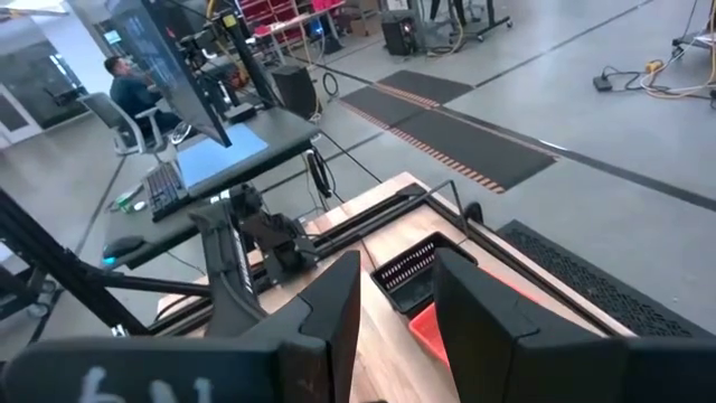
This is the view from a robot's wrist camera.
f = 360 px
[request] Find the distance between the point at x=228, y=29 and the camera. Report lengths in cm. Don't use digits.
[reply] one hundred fifty centimetres
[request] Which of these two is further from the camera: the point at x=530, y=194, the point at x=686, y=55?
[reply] the point at x=686, y=55
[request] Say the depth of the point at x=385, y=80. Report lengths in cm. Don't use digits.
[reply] four hundred ninety-five centimetres
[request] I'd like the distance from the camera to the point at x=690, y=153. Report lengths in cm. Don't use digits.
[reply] two hundred six centimetres
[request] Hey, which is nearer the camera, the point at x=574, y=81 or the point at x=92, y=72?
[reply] the point at x=574, y=81
